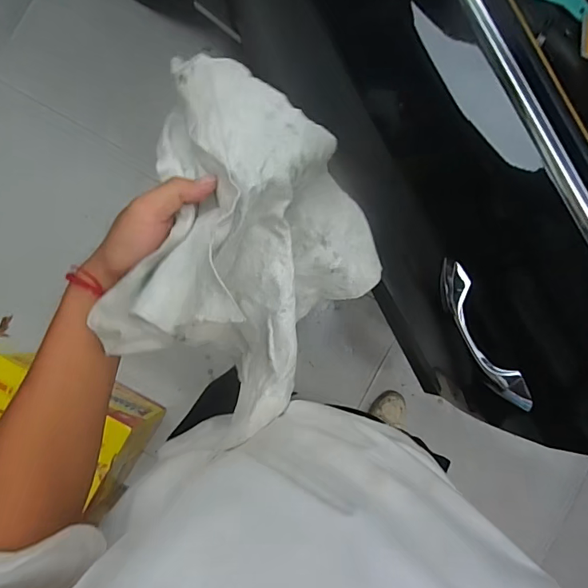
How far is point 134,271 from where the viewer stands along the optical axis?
348 millimetres

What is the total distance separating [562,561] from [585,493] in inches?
8.74

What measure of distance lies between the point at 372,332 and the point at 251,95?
1088 millimetres

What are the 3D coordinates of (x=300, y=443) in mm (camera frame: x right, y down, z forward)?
(6, 117, 338)

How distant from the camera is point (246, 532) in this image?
0.232m

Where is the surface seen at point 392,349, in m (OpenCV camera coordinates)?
(0.321, 0.183, 1.401)

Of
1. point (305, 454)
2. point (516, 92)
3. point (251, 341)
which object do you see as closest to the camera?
point (305, 454)

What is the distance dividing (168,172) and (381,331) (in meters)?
1.130

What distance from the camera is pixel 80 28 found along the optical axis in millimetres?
1486

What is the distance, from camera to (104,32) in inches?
59.15

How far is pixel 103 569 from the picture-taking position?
0.242m

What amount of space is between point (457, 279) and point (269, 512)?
1.537 ft

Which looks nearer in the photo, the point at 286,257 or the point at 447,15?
the point at 286,257

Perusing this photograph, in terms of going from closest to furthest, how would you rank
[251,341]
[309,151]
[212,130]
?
[212,130], [309,151], [251,341]

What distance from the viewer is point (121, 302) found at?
1.153ft

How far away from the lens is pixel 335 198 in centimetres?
47.8

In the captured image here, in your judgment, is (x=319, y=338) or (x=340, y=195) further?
(x=319, y=338)

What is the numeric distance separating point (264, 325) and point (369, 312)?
1020mm

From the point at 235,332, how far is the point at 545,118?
0.400m

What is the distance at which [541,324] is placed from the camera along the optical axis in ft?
1.907

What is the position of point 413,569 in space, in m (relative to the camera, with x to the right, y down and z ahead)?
(0.061, 0.140, 0.213)

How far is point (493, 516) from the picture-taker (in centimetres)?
124.8

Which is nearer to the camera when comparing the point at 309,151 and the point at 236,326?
the point at 309,151
